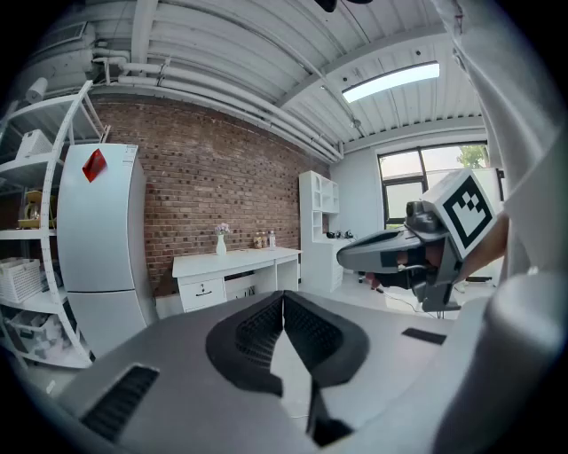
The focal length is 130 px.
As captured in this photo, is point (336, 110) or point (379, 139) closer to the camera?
point (336, 110)

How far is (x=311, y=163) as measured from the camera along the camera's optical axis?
2660 millimetres

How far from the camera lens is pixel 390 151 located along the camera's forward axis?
241.5cm

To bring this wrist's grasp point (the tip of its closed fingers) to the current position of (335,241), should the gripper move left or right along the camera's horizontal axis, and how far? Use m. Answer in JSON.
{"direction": "right", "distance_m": 0.797}

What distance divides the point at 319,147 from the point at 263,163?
1344mm

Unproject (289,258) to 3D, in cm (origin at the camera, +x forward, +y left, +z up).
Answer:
(140.9, -5.6, -34.2)

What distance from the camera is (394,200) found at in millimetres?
2605

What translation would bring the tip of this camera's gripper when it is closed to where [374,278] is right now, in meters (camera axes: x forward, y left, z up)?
(0.056, -0.123, -0.023)

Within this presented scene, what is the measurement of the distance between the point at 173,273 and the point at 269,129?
2.226m

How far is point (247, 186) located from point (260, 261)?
103.3 centimetres

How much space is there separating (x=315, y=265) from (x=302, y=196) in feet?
3.846

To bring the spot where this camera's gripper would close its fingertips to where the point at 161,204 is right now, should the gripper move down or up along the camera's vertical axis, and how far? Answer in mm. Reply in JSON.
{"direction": "up", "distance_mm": 268}

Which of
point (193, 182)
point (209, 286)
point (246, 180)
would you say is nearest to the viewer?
point (209, 286)

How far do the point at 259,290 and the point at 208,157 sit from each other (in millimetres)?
1684

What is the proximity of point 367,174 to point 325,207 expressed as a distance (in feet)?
4.574

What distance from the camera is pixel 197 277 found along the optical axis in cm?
80.2

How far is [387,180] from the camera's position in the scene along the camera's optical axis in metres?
2.616

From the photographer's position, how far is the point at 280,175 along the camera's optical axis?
2079 mm

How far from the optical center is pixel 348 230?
9.372 ft

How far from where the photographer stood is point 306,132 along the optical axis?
1935 millimetres

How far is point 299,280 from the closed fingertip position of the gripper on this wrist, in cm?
238.1

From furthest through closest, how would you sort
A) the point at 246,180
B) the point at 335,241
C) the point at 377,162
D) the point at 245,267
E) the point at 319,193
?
the point at 377,162 > the point at 319,193 > the point at 335,241 > the point at 246,180 > the point at 245,267

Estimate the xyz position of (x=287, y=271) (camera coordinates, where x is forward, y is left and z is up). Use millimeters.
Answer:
(1546, -42, -539)

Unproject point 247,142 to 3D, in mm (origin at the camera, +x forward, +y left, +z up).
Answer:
(1655, 519, 1175)

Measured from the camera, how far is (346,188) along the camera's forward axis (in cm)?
292.1

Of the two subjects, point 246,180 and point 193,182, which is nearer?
point 193,182

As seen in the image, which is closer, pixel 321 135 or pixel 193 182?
pixel 193 182
